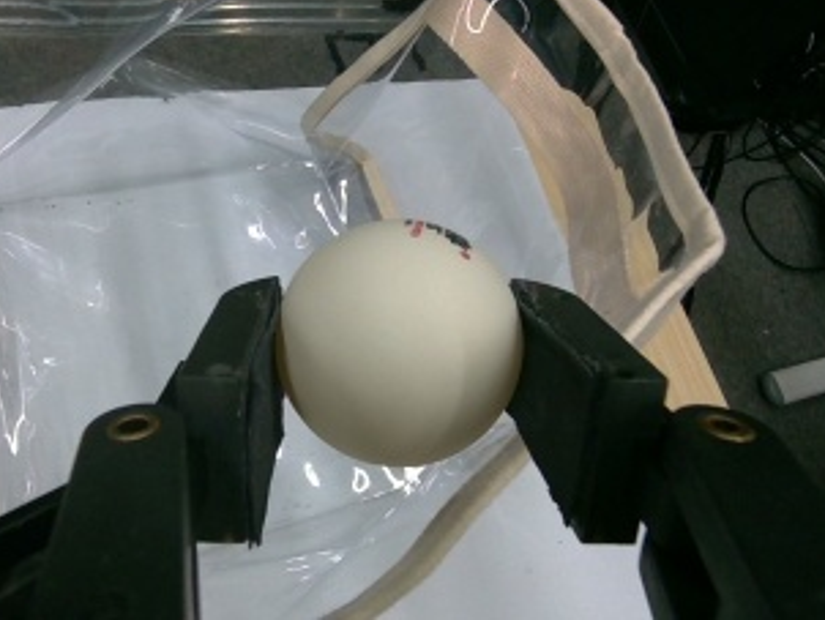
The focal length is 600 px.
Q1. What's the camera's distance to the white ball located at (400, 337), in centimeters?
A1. 8.2 cm

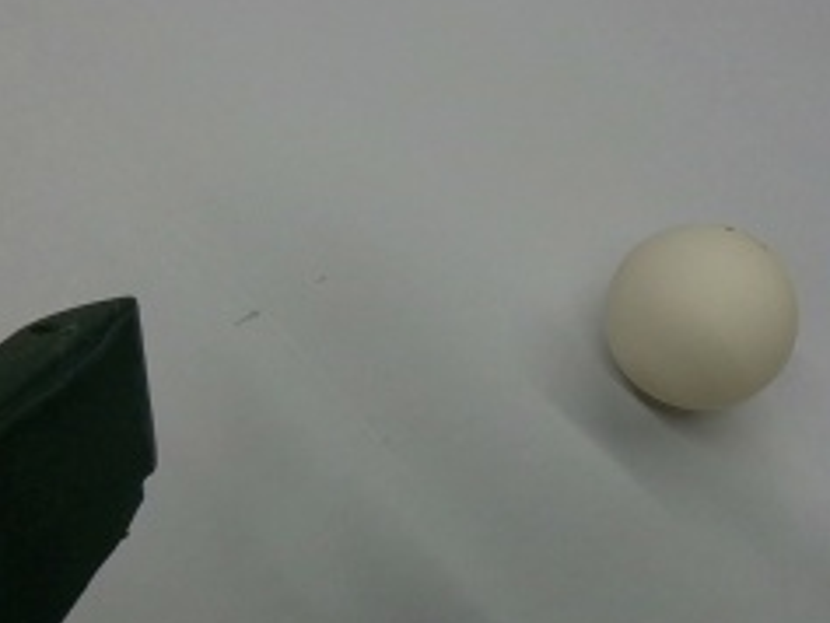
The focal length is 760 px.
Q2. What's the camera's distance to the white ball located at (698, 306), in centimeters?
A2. 15.1 cm

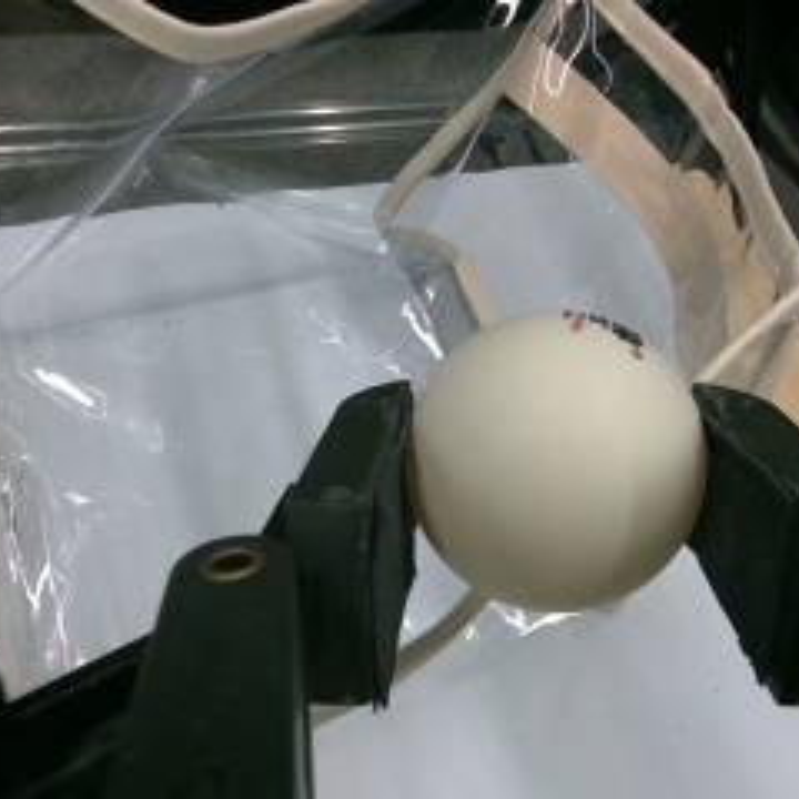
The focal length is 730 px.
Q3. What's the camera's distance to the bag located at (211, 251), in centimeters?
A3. 37.4 cm

